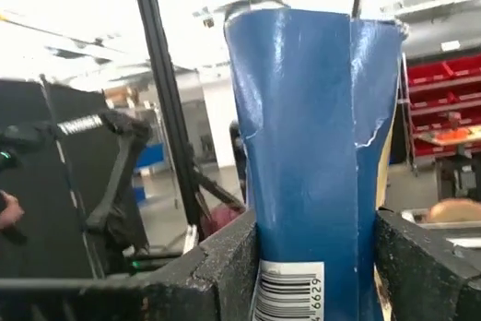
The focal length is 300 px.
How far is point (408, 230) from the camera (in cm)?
8.2
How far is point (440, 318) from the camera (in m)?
0.064
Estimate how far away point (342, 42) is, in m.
0.077
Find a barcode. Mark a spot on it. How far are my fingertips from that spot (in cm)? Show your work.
Where the fingertips would meet: pixel (313, 218), depth: about 10.9 cm
Barcode: pixel (288, 310), depth: about 8.8 cm
Ahead = object depth - fingertip depth = 8.8 - 10.9 = -2.1 cm
Right of the fingertips: about -0.9 cm
Down from the fingertips: about 2.4 cm
Straight-line distance = sqrt(ahead^2 + right^2 + down^2) = sqrt((-2.1)^2 + (-0.9)^2 + 2.4^2) = 3.3 cm
